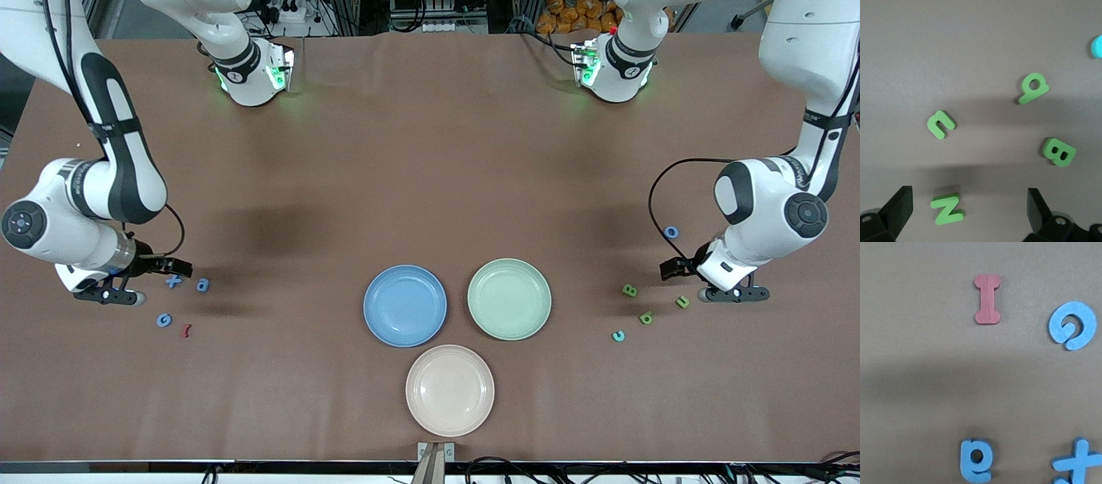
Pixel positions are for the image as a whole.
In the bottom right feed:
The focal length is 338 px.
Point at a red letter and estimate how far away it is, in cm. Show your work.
Pixel: (987, 298)
Endpoints: (987, 274), (987, 324)
Size in the image = 324 − 274 = 50 px
Physical size ≈ 3.3 cm
Depth = focal length × physical size / size in the image = 338 × 3.3 / 50 = 22.3 cm
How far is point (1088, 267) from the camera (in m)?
0.23
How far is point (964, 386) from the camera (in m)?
0.25
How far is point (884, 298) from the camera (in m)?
0.23
